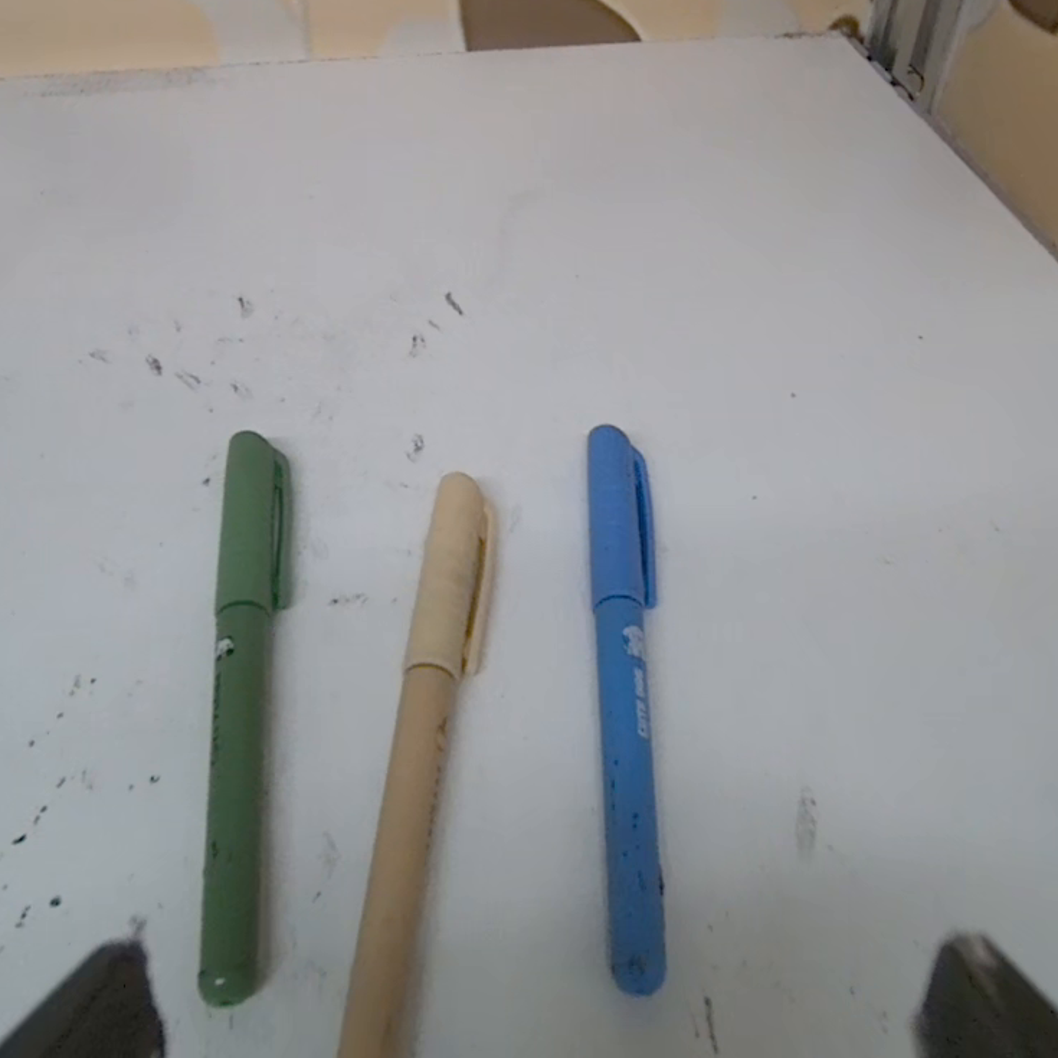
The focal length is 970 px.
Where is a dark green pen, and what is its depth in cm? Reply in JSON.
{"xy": [251, 521], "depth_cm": 24.2}
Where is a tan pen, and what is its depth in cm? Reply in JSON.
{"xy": [462, 521], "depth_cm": 25.0}
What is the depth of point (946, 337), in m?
0.323
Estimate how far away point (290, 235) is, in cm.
36.1
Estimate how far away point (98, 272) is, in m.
0.340
